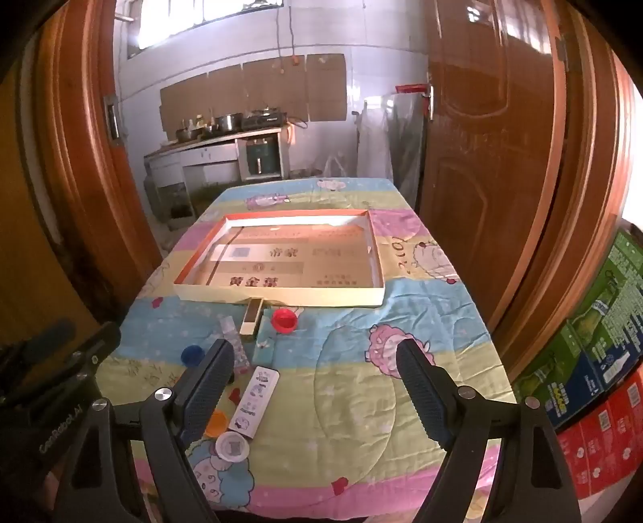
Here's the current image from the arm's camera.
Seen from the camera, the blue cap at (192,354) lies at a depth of 25.8 centimetres.
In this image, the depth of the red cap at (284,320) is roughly 29.2 centimetres.
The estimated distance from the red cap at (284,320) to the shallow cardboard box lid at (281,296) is 3.6 centimetres.
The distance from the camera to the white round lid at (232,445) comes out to 18.2 centimetres.
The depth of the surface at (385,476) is 15.6 centimetres.
